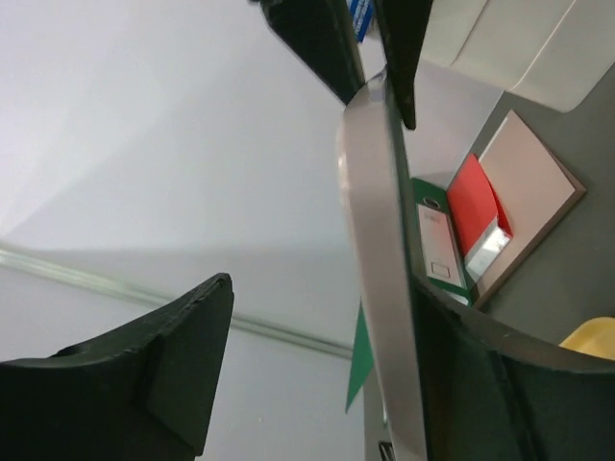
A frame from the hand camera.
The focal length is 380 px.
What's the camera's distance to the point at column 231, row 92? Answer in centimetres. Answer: 64 cm
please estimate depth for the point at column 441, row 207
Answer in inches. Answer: 25 in
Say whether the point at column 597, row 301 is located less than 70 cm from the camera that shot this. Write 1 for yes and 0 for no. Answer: 1
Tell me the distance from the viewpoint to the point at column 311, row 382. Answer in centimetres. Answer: 87 cm
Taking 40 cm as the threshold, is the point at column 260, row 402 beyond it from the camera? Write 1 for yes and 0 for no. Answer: 1
